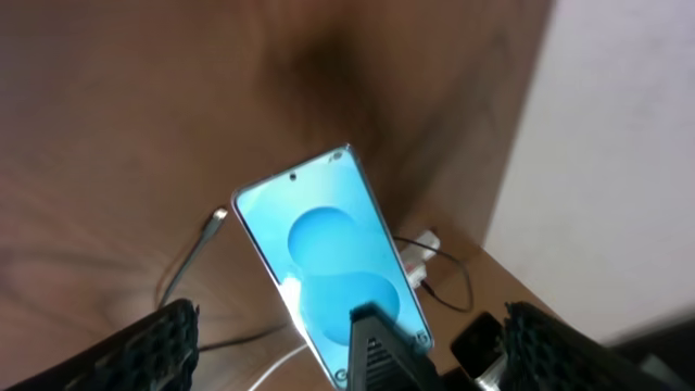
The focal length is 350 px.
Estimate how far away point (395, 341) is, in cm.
20.1
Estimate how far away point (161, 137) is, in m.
0.24
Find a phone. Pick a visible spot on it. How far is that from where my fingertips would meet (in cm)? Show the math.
Where the fingertips would meet: pixel (346, 320), depth ≈ 9.5 cm
Phone: pixel (307, 211), depth ≈ 18.4 cm
Ahead = object depth - fingertip depth = 18.4 - 9.5 = 8.9 cm
Right of the fingertips ≈ -2.1 cm
Down from the fingertips ≈ -2.6 cm
Total distance = √(ahead² + right² + down²) = √(8.9² + (-2.1)² + (-2.6)²) = 9.5 cm
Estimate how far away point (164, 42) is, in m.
0.20
